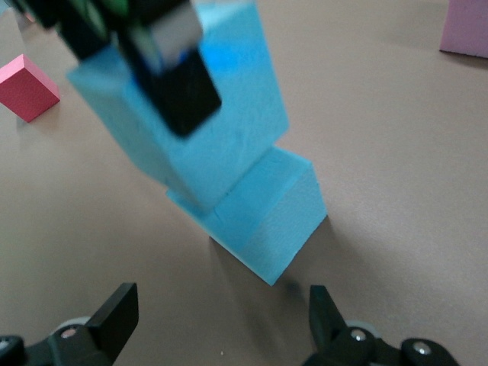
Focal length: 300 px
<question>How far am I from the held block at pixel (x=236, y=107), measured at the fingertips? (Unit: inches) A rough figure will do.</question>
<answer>I estimate 4 in.</answer>
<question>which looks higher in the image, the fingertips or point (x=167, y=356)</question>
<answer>In the image, the fingertips appear higher than point (x=167, y=356).</answer>
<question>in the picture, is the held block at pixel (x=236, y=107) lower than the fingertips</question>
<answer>No.</answer>
